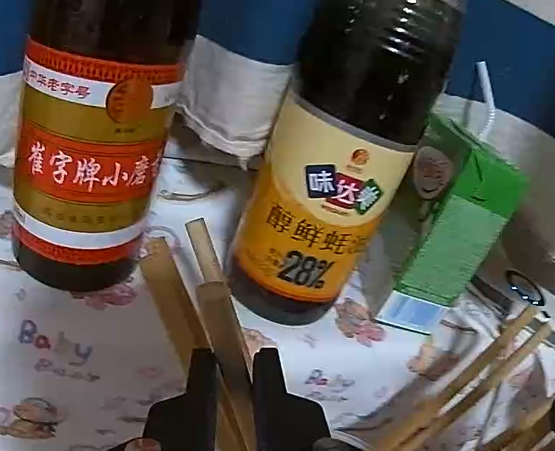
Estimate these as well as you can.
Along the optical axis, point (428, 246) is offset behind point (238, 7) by 4.4 cm.
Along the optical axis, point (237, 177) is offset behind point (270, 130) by 7.6 cm.
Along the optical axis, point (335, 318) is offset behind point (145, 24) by 9.9 cm.
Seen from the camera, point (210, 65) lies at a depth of 19.3 cm.
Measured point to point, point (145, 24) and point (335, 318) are 16.8 cm apart.
